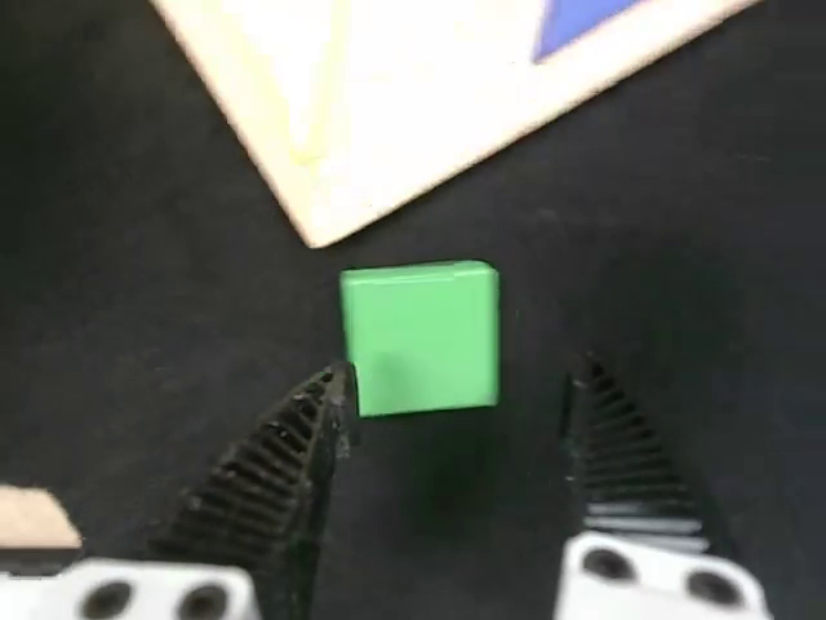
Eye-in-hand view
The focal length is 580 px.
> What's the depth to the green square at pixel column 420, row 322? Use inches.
5.5 in
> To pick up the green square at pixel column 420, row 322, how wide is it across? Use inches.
1.4 in
